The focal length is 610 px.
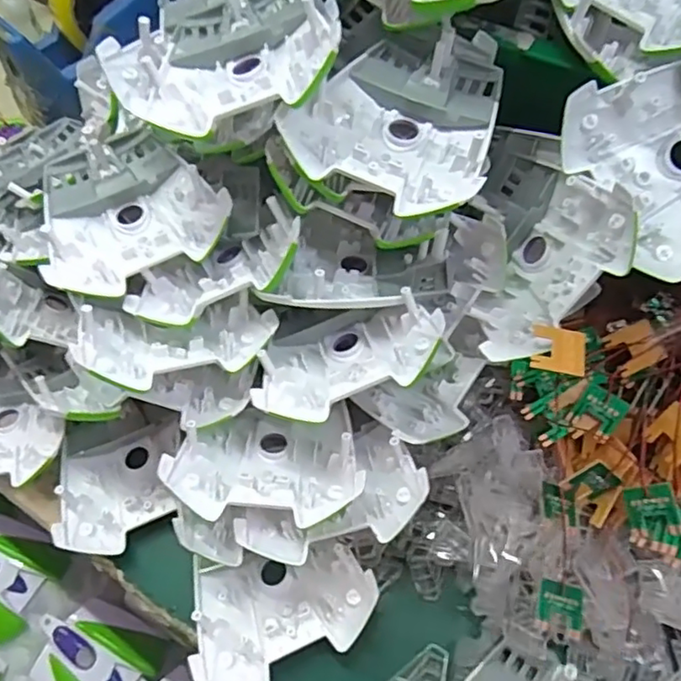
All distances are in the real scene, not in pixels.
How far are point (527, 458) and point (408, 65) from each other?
22.8 cm

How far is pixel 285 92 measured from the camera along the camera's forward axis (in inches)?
11.20

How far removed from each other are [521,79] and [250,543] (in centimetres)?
29.8

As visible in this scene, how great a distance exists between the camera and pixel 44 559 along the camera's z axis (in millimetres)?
561

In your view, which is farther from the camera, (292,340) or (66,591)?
(66,591)

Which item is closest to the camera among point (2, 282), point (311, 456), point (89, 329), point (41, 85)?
point (89, 329)

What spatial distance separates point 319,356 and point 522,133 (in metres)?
0.176

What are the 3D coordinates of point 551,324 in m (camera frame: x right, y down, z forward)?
(0.107, -0.008, 0.308)

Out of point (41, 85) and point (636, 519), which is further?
point (41, 85)

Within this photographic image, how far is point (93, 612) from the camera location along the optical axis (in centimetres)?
54.0

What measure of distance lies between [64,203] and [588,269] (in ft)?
0.954

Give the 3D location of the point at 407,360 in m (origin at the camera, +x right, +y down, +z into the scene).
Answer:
(0.035, 0.010, 0.314)

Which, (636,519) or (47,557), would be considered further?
(47,557)

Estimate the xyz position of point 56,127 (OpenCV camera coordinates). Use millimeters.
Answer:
(-212, -159, 453)

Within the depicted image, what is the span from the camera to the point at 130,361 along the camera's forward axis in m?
0.313

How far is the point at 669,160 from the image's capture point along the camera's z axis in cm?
30.9

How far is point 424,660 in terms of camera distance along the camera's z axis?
33.4 centimetres

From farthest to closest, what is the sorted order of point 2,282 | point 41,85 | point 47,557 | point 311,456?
point 47,557
point 41,85
point 2,282
point 311,456

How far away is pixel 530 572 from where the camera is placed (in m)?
0.334

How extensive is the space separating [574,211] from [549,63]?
3.48 inches

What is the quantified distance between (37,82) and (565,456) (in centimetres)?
50.0

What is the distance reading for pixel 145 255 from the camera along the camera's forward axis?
333 mm

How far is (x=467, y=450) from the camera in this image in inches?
13.89
